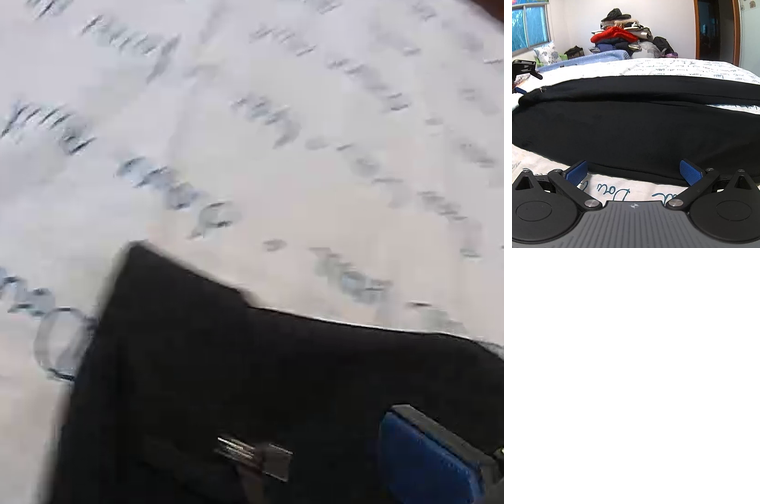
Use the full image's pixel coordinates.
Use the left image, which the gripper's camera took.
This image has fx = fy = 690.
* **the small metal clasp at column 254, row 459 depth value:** 16.9 centimetres.
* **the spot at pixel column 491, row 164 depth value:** 36.5 centimetres.
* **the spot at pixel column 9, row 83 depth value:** 22.3 centimetres.
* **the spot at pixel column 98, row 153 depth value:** 22.6 centimetres.
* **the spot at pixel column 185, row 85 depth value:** 27.2 centimetres.
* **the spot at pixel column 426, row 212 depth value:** 30.6 centimetres.
